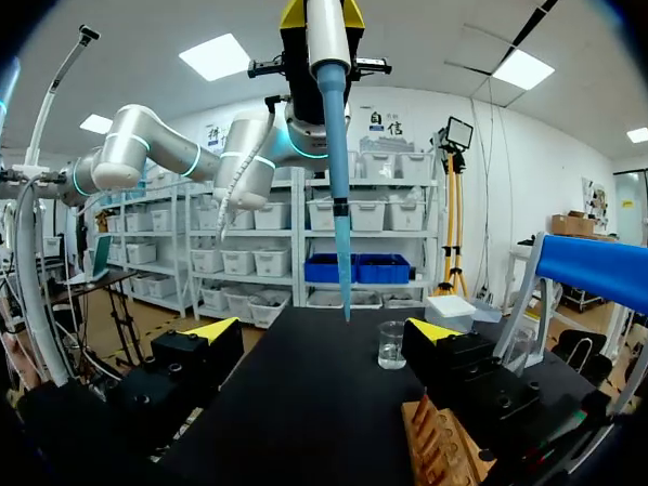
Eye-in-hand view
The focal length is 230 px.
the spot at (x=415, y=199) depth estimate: 1.60m.
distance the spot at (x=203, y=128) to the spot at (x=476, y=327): 3.35m.
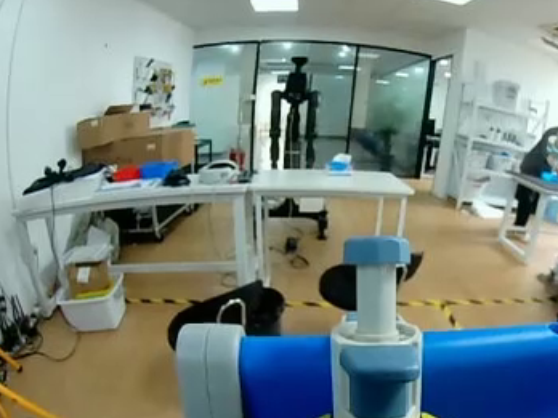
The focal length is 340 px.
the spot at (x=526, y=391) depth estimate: 0.09m.
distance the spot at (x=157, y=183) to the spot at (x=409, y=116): 4.82m.
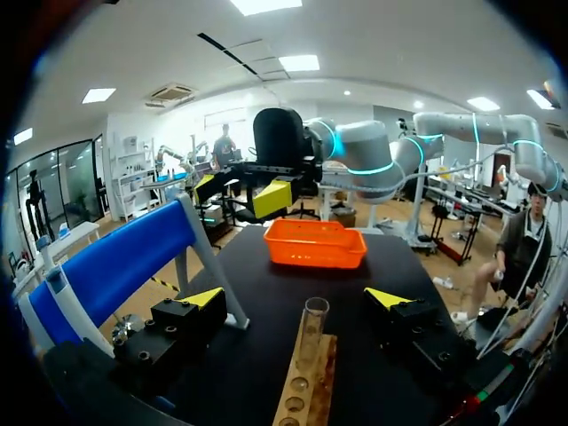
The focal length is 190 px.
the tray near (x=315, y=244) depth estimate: 0.50m.
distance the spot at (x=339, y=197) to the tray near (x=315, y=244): 3.51m.
